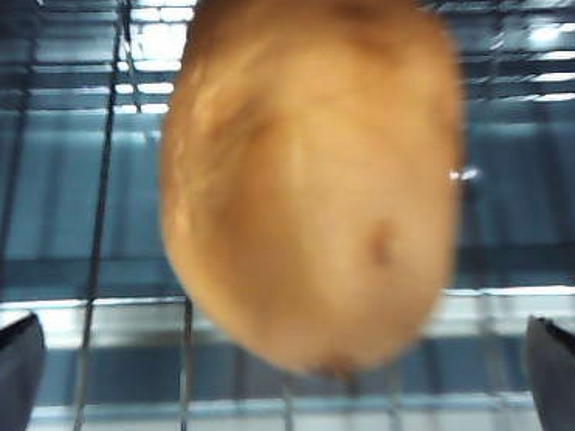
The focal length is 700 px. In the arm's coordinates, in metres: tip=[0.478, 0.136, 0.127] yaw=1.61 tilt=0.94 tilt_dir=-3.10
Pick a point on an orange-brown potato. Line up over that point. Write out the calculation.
Orange-brown potato: at (315, 154)
Spot straight below the gripper: (297, 332)
Gap right in the image ≈ 0.003 m
Gap up in the image ≈ 0.021 m
Image right, in the arm's axes = (cos(yaw), sin(yaw)) = (cos(1.61), sin(1.61)) = (-0.039, 0.999)
Image up, in the arm's axes = (-sin(yaw), cos(yaw)) = (-0.999, -0.039)
Move = gap right × image right + gap up × image up = 0.003 × (-0.039, 0.999) + 0.021 × (-0.999, -0.039) = (-0.021, 0.002) m
Target = tip + move = (0.478, 0.136) + (-0.021, 0.002) = (0.457, 0.138) m
Distance to move = √((-0.021)² + 0.002²) = 0.021 m
Lined up before the move (within 0.02 m)? 0.021 ≥ 0.02, so no
